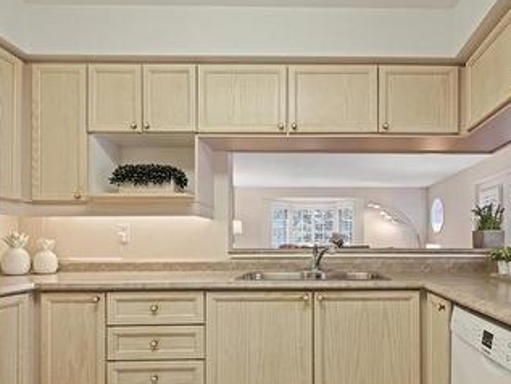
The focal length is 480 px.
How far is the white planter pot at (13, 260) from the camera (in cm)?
256.8
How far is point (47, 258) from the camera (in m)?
2.686
